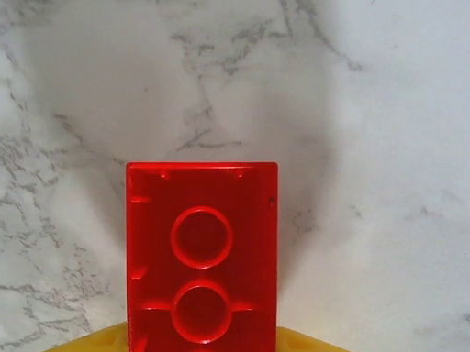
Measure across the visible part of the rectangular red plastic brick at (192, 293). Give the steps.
Physical size ≈ 3.0 cm
Opposite edges: (128, 293), (275, 293)
Apparent size = 275 − 128 = 147 px
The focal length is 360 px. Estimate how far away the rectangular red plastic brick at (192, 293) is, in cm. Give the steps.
Distance = focal length × physical size / apparent size = 360 × 3.0 / 147 = 7.3 cm
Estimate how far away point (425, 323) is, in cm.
9.6
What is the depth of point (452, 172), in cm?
9.5
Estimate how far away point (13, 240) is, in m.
0.106
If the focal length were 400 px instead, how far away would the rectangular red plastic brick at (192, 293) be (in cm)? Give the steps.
Distance = focal length × physical size / apparent size = 400 × 3.0 / 147 = 8.2 cm
